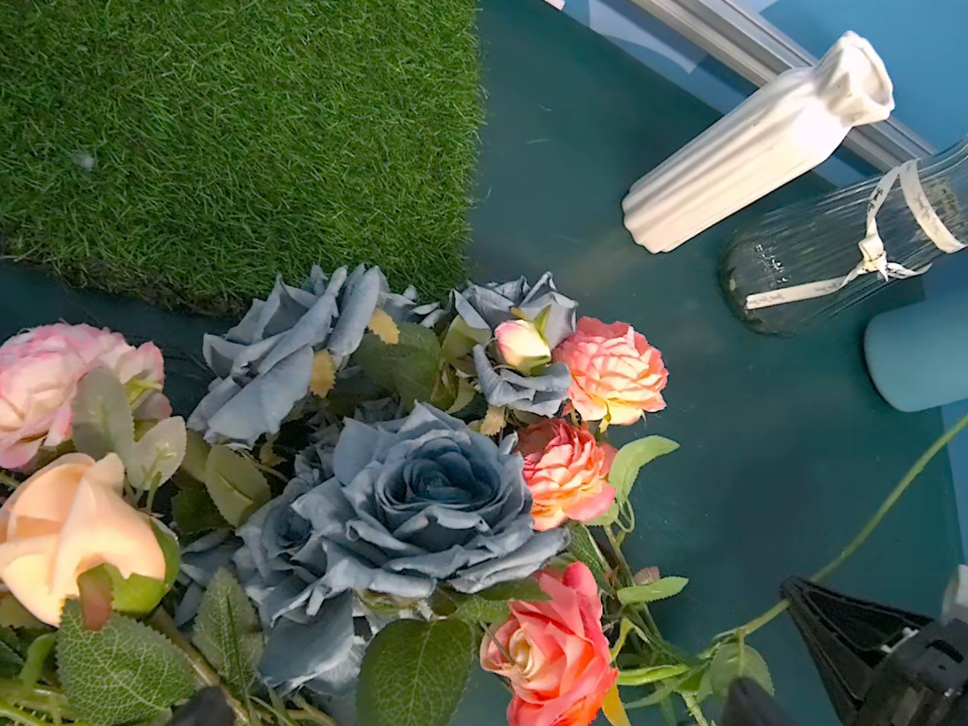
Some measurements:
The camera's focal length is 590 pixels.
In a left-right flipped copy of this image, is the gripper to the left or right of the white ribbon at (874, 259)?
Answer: right
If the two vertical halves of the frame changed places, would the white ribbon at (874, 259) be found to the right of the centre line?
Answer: no
